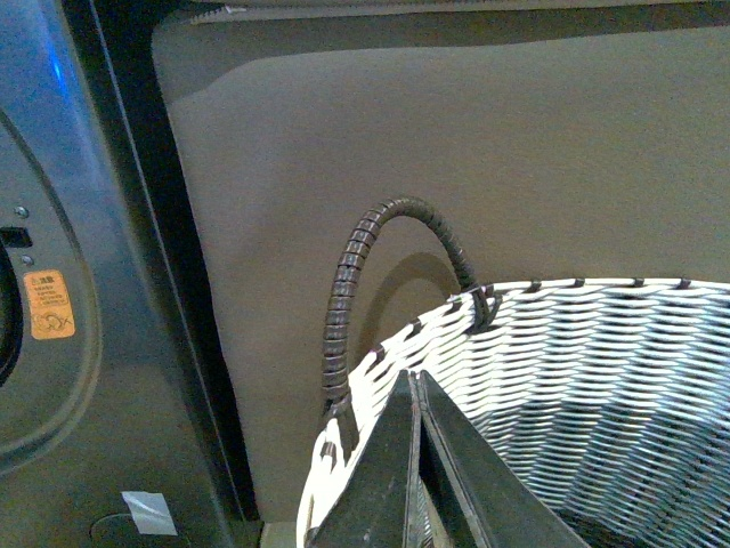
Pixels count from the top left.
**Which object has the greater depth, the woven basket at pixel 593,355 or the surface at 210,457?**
the surface at 210,457

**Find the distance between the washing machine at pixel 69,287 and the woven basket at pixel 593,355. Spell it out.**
forty centimetres

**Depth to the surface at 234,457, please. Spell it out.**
forty-five centimetres

